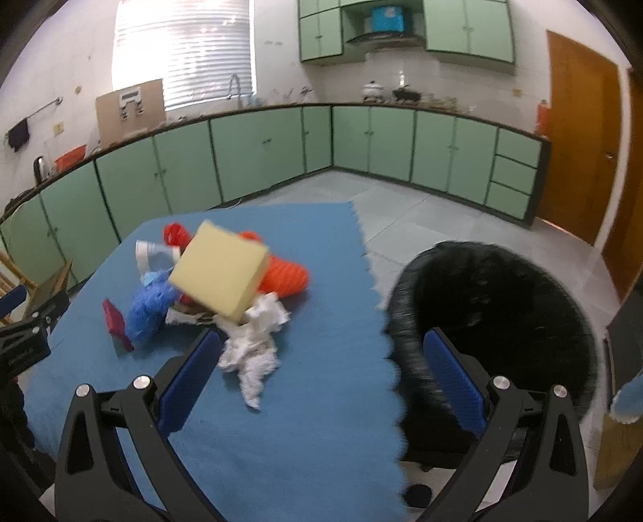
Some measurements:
Q1. Locate the yellow sponge with one point.
A1. (219, 275)

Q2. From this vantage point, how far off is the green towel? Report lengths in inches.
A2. I can't answer that: there isn't a green towel in the photo.

Q3. Locate the blue mat and estimate the distance from the camera (inches).
A3. (314, 402), 7.8in

